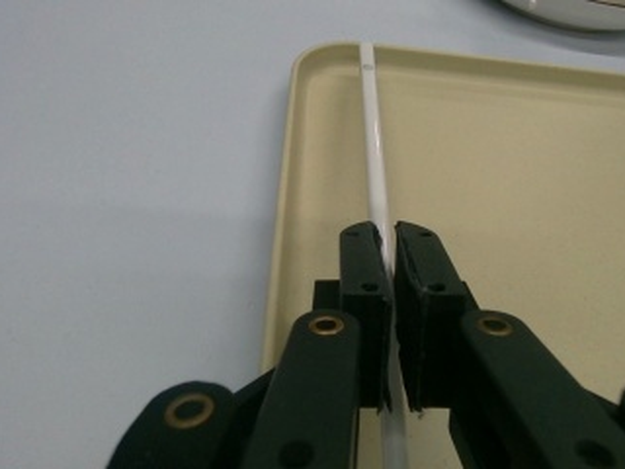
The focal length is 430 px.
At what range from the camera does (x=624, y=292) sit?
147 mm

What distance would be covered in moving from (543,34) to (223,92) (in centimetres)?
24.5

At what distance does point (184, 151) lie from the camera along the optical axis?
18.0 centimetres

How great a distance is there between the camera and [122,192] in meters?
0.162

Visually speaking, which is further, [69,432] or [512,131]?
[512,131]

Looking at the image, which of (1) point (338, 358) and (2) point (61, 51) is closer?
(1) point (338, 358)

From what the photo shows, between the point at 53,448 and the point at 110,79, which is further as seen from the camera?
the point at 110,79

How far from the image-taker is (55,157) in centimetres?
17.1

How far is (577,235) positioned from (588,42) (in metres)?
0.219

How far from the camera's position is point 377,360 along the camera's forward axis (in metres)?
0.078

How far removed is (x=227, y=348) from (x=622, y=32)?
38.4 cm

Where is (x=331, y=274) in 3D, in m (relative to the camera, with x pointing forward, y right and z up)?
(0.143, 0.006, -0.013)

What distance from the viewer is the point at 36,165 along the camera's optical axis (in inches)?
6.61

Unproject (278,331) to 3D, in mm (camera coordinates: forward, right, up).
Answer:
(123, -10, -28)

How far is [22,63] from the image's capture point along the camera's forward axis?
0.212 meters

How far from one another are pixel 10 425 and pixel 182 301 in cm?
5.0

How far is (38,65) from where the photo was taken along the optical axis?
0.696 ft

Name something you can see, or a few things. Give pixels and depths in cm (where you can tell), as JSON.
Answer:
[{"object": "tray", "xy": [561, 217], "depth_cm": 17.0}, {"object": "chopstick", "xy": [374, 159]}]
